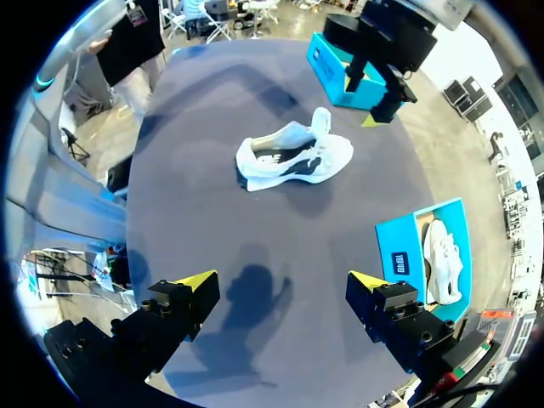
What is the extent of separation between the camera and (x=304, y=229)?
39.7cm

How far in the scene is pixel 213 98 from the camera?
1.494 feet

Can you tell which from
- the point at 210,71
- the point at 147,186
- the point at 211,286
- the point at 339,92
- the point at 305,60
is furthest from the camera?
the point at 305,60

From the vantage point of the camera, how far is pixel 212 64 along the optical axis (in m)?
0.506

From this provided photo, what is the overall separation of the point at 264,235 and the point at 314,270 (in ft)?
0.445

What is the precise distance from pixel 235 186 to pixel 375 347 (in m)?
0.579

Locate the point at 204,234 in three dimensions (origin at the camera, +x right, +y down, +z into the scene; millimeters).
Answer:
(-173, 55, 361)

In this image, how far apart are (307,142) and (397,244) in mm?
315

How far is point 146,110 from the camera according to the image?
41.4 cm

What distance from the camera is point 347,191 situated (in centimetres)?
43.8

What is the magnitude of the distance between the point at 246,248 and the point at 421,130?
2769 millimetres

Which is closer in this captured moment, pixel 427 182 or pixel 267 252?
pixel 267 252

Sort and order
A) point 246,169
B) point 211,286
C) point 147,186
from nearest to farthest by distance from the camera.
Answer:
1. point 211,286
2. point 246,169
3. point 147,186

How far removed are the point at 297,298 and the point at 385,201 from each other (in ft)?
1.149

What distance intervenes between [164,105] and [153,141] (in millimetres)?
155

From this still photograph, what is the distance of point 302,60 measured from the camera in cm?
57.4

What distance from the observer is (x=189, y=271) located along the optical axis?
13.18 inches

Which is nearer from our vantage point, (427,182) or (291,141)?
(291,141)

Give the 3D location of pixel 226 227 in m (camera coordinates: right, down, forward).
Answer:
(-0.124, 0.040, 0.372)

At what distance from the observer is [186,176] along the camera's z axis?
384 millimetres

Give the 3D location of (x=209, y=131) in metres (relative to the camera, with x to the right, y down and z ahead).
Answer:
(-0.201, -0.210, 0.423)

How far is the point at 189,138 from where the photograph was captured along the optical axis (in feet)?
1.342

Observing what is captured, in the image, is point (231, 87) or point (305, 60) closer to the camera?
point (231, 87)
